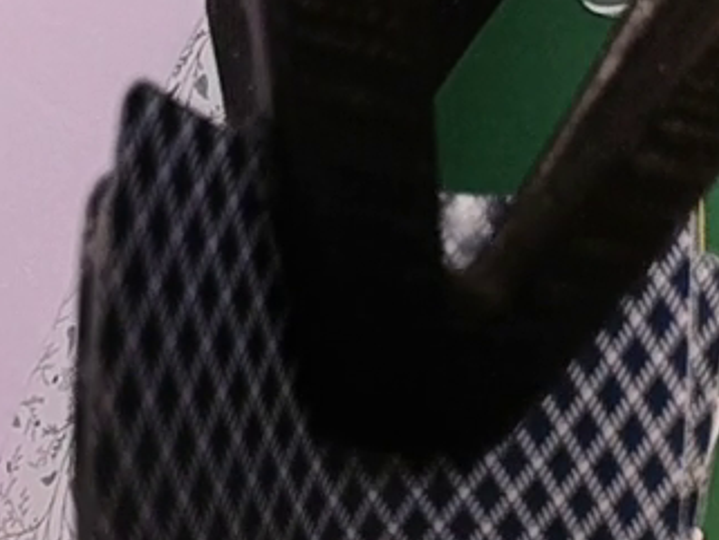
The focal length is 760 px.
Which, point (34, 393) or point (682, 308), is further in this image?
point (34, 393)

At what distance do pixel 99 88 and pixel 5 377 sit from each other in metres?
0.270

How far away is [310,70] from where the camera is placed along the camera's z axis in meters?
0.044

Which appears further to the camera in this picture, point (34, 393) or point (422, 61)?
point (34, 393)

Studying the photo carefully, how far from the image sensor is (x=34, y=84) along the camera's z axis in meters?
0.575

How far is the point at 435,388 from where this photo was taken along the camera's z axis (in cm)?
5.6

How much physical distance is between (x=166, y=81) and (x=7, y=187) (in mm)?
170

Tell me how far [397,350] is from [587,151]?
0.020 metres

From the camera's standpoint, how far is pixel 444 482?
0.177 feet

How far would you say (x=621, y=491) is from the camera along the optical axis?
54mm

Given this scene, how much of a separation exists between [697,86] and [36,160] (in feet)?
2.060

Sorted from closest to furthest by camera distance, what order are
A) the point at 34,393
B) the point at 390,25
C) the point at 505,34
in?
the point at 390,25, the point at 505,34, the point at 34,393

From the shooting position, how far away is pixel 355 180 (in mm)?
48

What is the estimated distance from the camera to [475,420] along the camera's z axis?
0.057 metres

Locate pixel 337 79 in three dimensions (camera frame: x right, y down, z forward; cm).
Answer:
(-0.1, -1.1, 4.5)

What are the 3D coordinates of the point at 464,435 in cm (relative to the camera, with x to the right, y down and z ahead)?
(0.8, 1.3, 5.6)

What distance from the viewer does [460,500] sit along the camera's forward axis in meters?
0.054

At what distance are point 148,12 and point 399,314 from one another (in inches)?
25.14

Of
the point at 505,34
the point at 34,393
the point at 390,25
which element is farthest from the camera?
the point at 34,393

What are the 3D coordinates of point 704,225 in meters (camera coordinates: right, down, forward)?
(0.154, -0.017, 0.318)

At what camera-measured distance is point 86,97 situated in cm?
61.0

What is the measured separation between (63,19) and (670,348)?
24.38 inches

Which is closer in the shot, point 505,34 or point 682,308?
point 682,308
